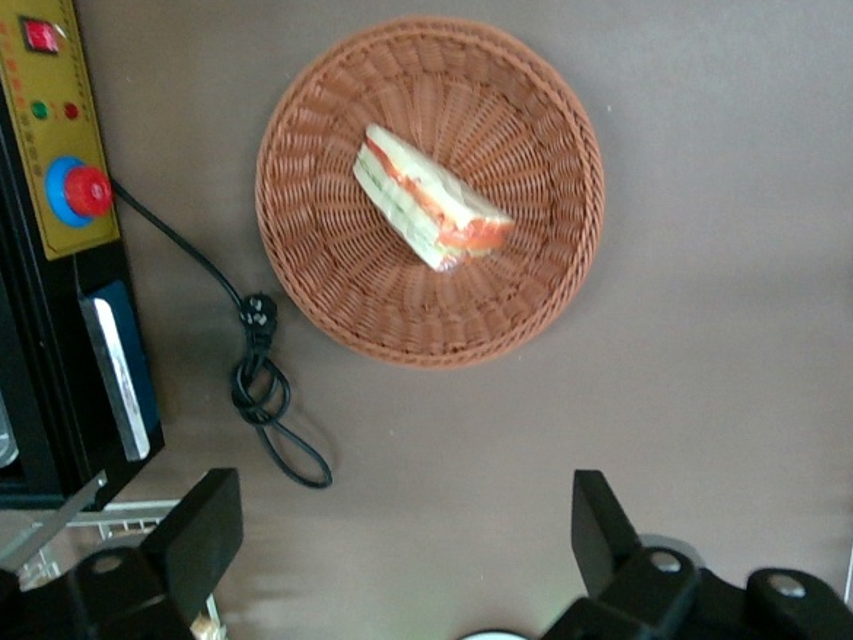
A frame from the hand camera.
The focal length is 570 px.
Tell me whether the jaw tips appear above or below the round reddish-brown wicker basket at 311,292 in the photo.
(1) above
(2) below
(2) below

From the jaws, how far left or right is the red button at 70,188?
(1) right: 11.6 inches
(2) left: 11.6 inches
(2) left: 11.6 inches

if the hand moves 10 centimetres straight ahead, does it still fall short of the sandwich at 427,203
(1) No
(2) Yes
(2) Yes

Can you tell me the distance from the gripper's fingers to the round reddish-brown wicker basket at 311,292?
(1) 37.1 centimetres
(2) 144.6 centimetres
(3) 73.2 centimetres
(1) 37.1 centimetres

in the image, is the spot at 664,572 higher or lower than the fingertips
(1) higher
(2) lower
(2) lower

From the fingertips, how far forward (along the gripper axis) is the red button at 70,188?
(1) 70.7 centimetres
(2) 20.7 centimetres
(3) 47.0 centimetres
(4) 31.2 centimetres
(4) 31.2 centimetres

